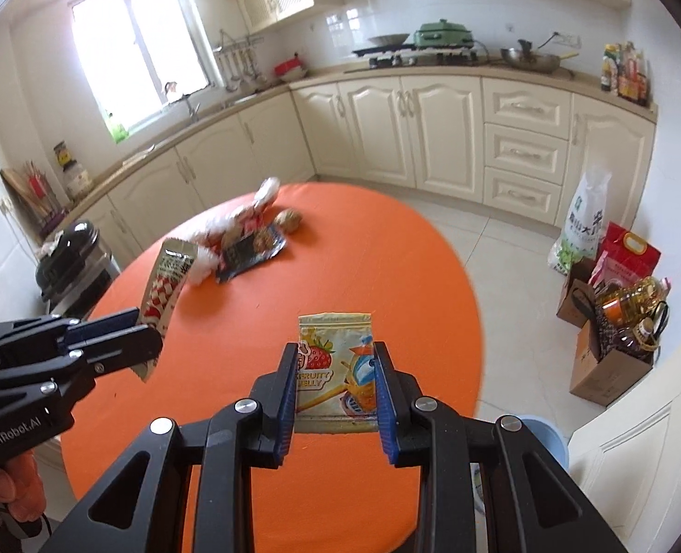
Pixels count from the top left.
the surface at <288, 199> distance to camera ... 421mm.
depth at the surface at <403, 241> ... 290mm.
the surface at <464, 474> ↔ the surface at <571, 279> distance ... 1097mm.
